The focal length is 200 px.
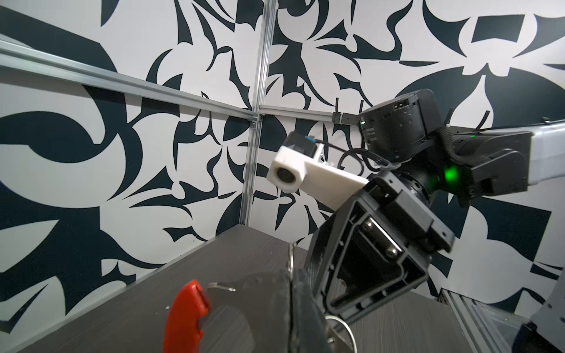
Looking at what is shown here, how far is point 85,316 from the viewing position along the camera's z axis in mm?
363

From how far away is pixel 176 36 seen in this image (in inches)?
18.38

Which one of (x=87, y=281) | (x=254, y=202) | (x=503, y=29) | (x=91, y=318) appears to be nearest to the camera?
(x=91, y=318)

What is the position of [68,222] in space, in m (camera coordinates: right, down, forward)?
(-0.402, 0.092, 0.358)

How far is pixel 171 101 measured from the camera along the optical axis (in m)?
0.46

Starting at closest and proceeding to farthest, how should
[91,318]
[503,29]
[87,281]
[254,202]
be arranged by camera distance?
1. [91,318]
2. [87,281]
3. [503,29]
4. [254,202]

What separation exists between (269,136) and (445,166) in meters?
0.66

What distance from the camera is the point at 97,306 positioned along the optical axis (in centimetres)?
38.6

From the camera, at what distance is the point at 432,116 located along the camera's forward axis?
198 millimetres

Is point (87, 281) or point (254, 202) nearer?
point (87, 281)

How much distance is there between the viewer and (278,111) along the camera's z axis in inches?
29.77

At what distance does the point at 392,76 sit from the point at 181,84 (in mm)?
611

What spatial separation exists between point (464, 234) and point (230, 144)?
0.79m

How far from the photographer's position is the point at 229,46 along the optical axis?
623 mm

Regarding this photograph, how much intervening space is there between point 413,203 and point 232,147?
0.67 m

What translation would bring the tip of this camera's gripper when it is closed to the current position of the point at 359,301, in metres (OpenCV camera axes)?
(0.042, 0.024, 0.024)

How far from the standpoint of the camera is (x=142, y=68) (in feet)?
1.37

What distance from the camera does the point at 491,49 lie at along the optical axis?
524mm

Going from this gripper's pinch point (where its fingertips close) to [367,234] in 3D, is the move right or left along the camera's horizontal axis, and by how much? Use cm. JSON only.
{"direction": "right", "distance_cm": 5.7}

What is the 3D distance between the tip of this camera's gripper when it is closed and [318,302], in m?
0.04

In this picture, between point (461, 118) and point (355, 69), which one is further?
point (355, 69)

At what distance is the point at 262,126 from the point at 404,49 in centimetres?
53.2

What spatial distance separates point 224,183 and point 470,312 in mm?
818

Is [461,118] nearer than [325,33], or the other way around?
[461,118]

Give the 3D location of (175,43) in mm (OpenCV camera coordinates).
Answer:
(-272, -279, 468)

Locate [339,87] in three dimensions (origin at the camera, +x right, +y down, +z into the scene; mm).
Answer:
(171, -263, 683)

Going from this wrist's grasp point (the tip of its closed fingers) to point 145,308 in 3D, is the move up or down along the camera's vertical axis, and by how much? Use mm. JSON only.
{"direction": "down", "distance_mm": 213}
